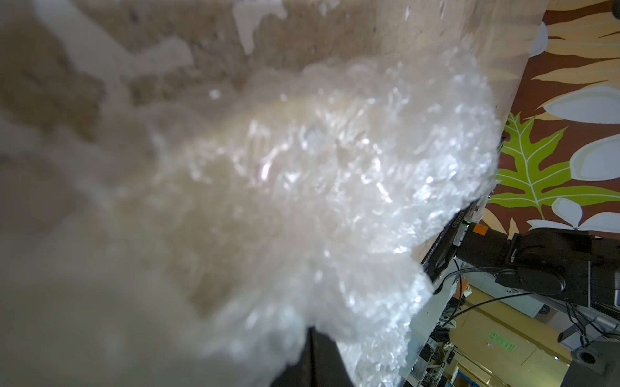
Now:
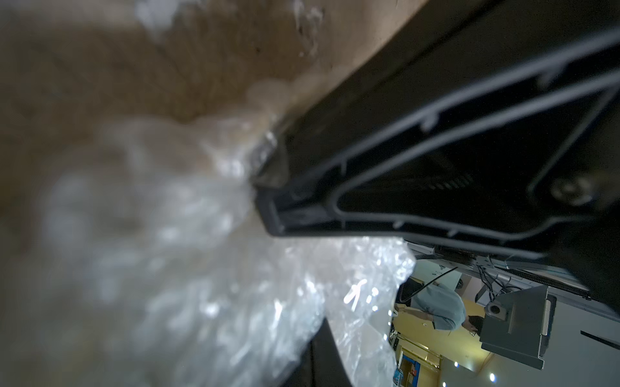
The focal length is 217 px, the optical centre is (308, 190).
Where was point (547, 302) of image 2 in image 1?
out of view
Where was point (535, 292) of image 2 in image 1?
out of view
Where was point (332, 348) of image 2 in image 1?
on the gripper
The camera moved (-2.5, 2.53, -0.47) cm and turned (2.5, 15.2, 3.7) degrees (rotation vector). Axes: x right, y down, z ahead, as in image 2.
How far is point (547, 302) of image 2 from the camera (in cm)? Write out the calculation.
Match in image 1: out of view, so can't triangulate
Estimated depth ≈ 58.3 cm
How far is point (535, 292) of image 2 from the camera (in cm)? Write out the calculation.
Match in image 1: out of view, so can't triangulate
Estimated depth ≈ 61.8 cm
